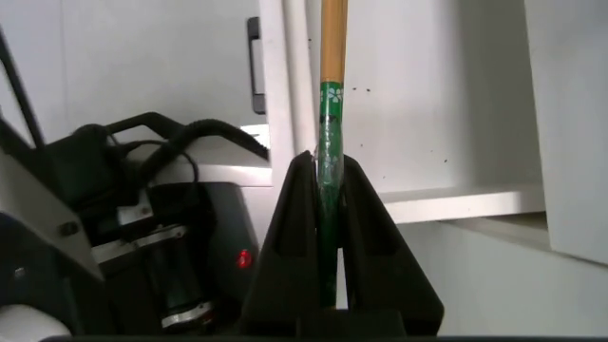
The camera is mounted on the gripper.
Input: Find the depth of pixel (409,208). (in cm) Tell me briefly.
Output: Depth: 24.3 cm.
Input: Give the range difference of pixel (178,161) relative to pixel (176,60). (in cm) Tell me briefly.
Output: -24.6 cm.
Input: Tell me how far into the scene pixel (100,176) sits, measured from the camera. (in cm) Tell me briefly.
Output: Estimated at 46.9 cm.
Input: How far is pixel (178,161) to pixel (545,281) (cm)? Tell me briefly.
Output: Best guess: 49.8 cm.
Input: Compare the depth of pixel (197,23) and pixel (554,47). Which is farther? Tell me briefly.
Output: Pixel (197,23), it's more distant.
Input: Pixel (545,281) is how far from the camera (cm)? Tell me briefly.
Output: Looks like 21.1 cm.
